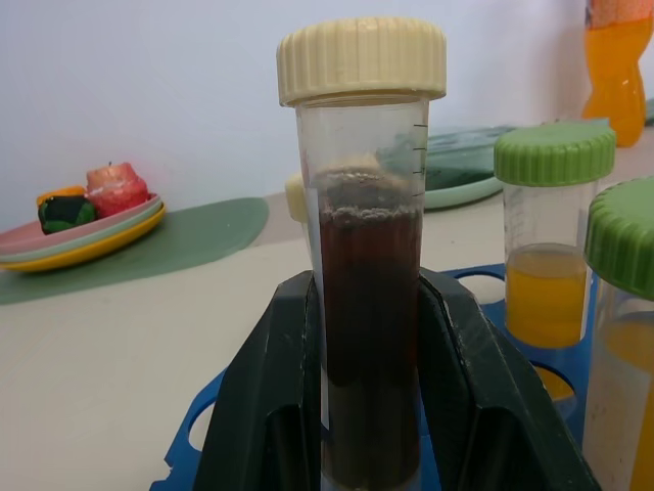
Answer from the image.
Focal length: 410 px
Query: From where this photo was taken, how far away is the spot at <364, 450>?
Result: 8.8 cm
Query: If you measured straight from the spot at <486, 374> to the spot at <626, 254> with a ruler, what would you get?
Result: 3.9 cm
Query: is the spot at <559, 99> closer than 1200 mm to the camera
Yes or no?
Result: yes
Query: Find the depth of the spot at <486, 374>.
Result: 6.0 cm
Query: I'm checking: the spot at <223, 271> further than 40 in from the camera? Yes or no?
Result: no
